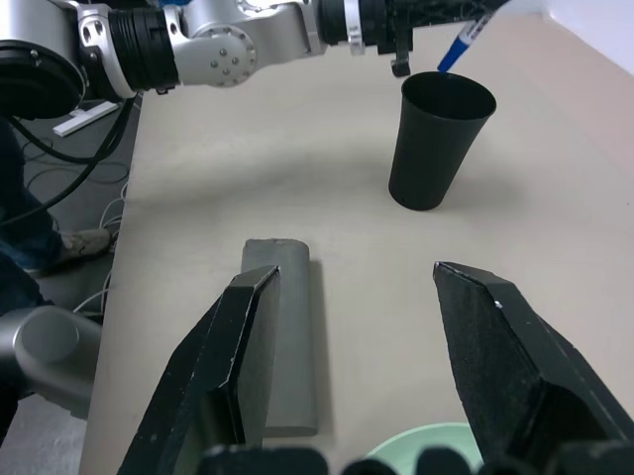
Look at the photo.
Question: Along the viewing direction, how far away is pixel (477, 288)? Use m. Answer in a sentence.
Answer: The camera sees pixel (477, 288) at a depth of 0.079 m.

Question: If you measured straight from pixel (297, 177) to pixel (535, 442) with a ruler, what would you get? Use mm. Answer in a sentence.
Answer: Taking depth into account, pixel (297, 177) and pixel (535, 442) are 356 mm apart.

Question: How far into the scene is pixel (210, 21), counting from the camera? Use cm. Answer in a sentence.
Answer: Relative to the camera, pixel (210, 21) sits at a depth of 25.8 cm.

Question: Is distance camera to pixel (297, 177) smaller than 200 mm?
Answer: nope

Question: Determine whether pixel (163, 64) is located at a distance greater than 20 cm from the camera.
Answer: yep

